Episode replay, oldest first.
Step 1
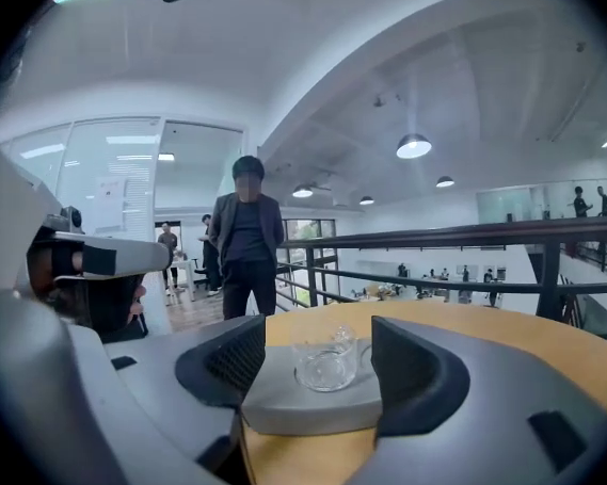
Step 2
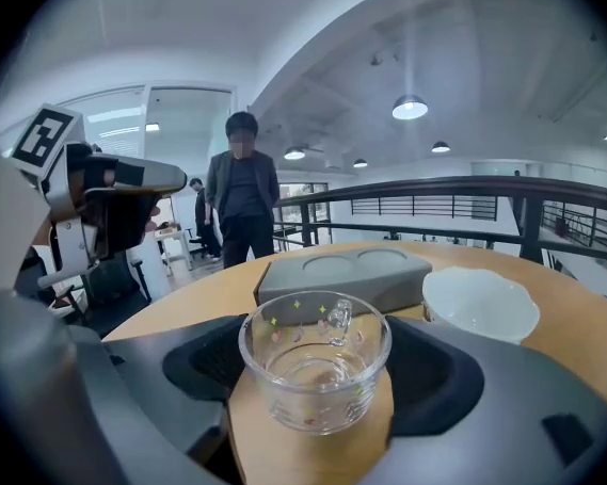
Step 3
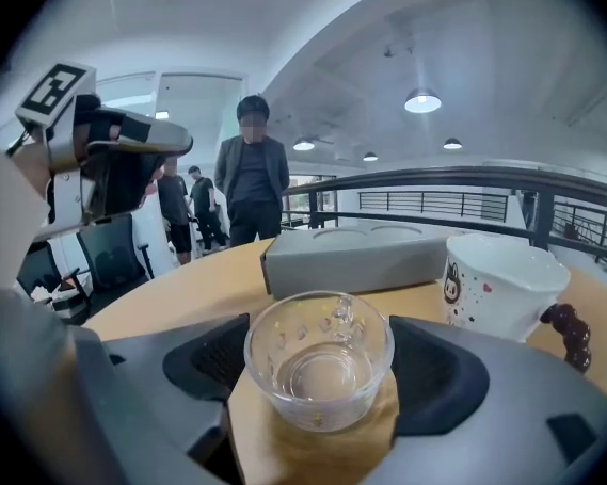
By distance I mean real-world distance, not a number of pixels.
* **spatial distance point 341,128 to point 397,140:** 1.83m
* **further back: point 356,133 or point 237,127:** point 356,133
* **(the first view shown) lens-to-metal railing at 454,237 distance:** 0.45m
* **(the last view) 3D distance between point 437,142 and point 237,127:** 5.18m
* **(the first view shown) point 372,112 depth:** 2.45m
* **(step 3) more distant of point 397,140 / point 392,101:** point 397,140
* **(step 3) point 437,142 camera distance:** 3.29m
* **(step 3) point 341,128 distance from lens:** 4.26m
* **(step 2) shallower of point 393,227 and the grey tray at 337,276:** the grey tray at 337,276
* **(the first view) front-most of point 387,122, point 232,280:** point 232,280
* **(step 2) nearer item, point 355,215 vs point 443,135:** point 443,135
